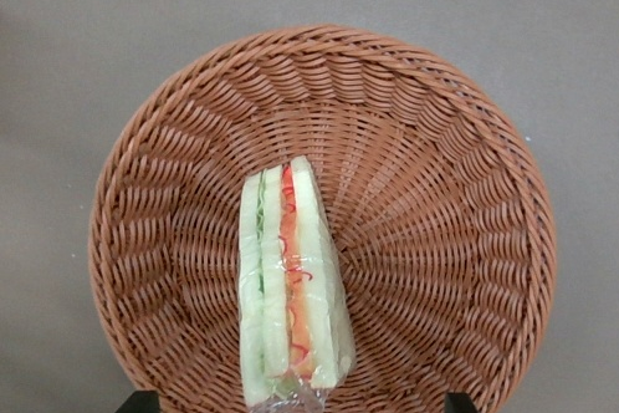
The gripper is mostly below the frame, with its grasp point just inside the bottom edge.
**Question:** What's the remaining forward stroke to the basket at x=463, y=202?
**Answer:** I'd say 179 mm.

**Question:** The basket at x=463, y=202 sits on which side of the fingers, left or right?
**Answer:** Should be right.

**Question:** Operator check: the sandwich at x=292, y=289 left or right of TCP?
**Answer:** Going by the photo, left.

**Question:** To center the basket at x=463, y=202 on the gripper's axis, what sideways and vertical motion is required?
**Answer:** The gripper should go 97 mm to the right and 53 mm up.

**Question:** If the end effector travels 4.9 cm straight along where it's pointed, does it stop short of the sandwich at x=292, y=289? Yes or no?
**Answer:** yes

